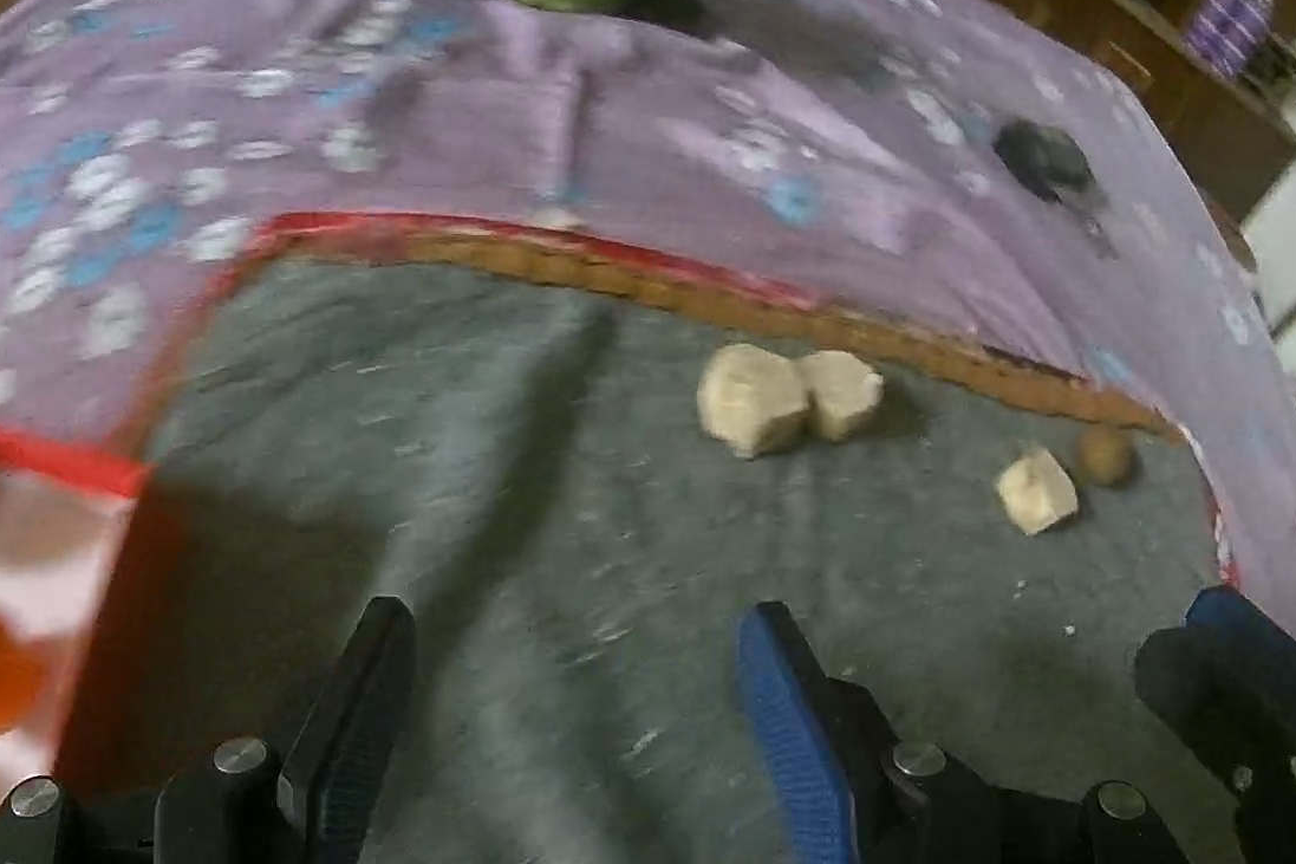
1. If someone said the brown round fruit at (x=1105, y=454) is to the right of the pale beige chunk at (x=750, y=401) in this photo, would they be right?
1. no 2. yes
2
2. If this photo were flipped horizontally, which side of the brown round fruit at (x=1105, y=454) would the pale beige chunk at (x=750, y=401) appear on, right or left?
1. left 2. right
2
